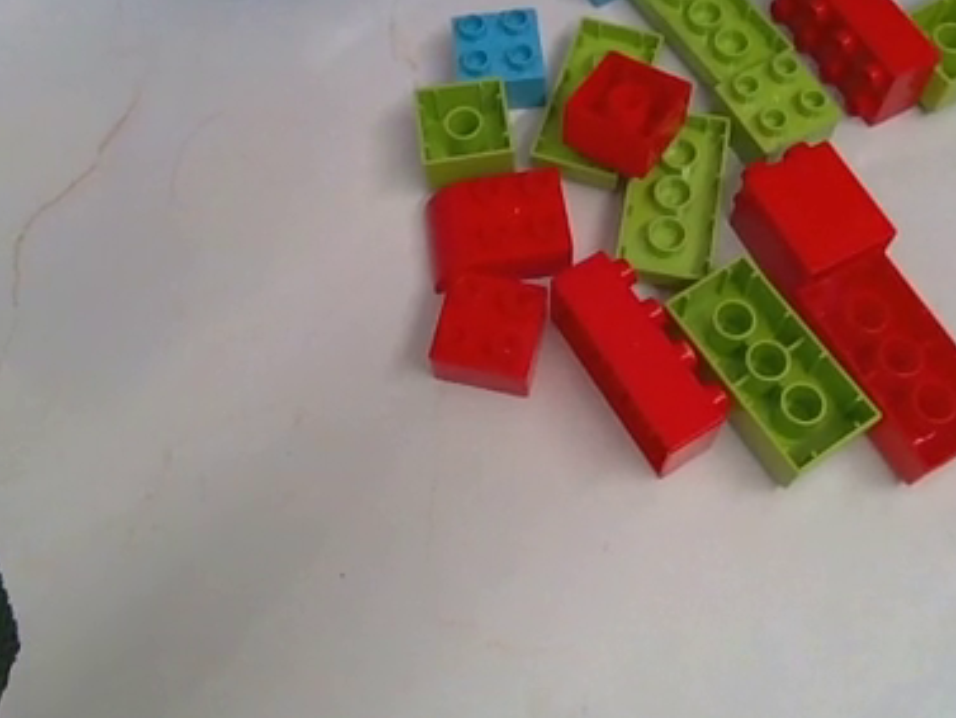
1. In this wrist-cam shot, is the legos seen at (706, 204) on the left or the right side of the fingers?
right
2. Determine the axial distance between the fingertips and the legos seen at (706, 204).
roughly 239 mm
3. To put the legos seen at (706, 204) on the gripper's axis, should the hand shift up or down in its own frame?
down
